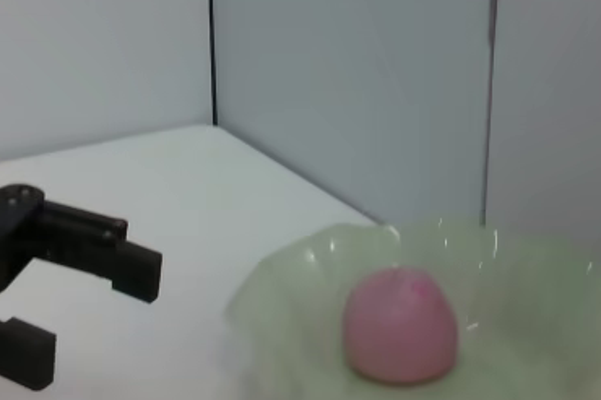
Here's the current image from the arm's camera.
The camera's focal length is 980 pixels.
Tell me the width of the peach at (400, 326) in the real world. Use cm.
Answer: ~6.4 cm
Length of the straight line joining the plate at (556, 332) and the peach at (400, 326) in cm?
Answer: ~9.0 cm
